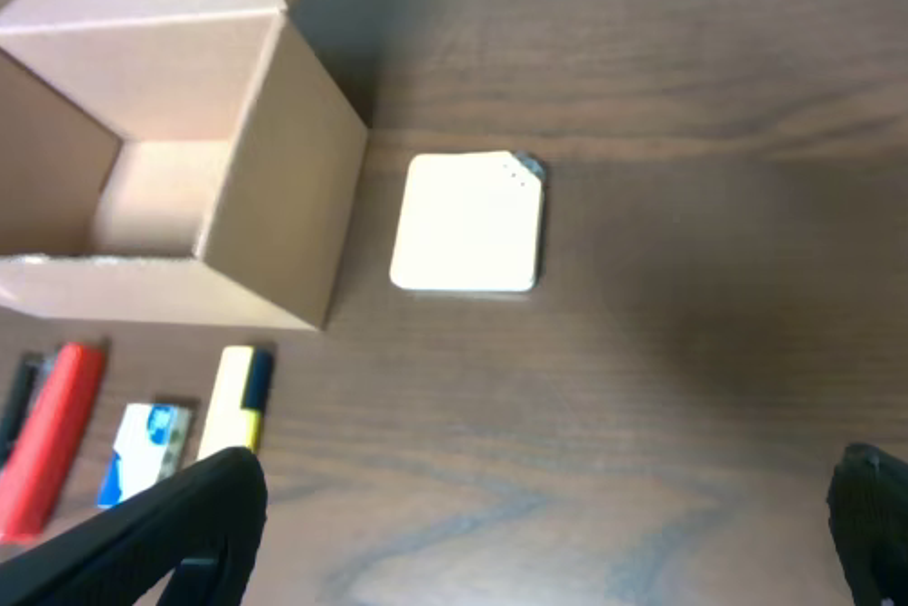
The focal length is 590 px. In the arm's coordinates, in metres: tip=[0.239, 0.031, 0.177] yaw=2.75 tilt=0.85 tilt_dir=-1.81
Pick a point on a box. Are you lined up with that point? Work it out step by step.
Box: at (207, 223)
Where the gripper would land if lowered vertically: (615, 516)
Gap right in the picture ≈ -0.156 m
Gap up in the picture ≈ 0.110 m
Picture right, in the arm's axes = (cos(yaw), sin(yaw)) = (cos(2.75), sin(2.75)) = (-0.924, 0.382)
Picture up, in the arm's axes = (-sin(yaw), cos(yaw)) = (-0.382, -0.924)
Move = gap right × picture right + gap up × picture up = -0.156 × (-0.924, 0.382) + 0.110 × (-0.382, -0.924) = (0.102, -0.161) m
Target = tip + move = (0.239, 0.031) + (0.102, -0.161) = (0.341, -0.130) m
Distance to move = √(0.102² + (-0.161)²) = 0.191 m
Lined up (within 0.02 m)? 0.191 ≥ 0.02, so no
